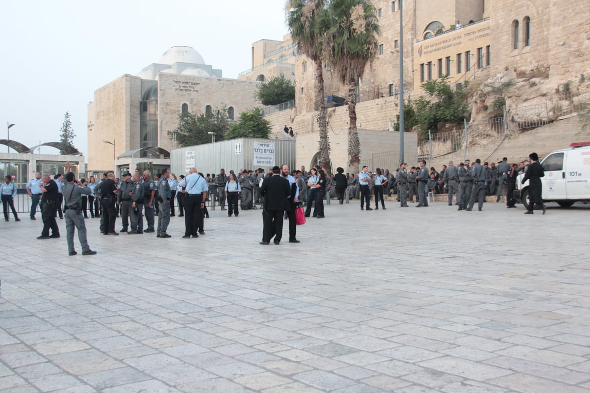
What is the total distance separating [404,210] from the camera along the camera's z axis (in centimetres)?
2056

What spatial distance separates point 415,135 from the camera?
3368 centimetres

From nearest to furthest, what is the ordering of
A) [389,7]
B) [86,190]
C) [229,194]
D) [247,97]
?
[86,190], [229,194], [389,7], [247,97]

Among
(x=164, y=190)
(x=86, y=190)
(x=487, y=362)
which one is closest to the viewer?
(x=487, y=362)

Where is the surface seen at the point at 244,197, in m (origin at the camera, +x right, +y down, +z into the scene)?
(-2.16, 0.02, 23.38)

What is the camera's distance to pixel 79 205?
1059cm

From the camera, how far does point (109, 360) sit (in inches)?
163

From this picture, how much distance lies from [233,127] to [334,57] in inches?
1117

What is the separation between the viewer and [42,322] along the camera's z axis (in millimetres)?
5348

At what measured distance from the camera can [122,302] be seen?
244 inches

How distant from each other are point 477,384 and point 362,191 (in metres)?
17.2

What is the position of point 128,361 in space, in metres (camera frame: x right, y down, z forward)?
(-1.26, 1.25, 4.11)

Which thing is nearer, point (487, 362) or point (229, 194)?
point (487, 362)

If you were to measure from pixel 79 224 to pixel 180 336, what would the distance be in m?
6.35

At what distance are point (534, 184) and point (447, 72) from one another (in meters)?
30.2

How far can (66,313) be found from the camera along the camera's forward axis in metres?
5.74

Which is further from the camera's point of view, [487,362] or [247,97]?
[247,97]

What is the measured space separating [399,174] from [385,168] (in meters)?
10.2

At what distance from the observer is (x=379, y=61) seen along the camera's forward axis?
2228 inches

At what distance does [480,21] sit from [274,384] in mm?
42263

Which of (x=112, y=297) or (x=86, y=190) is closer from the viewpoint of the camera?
(x=112, y=297)

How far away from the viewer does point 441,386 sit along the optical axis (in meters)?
3.51

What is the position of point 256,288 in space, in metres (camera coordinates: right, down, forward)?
(-0.48, 1.16, 6.82)
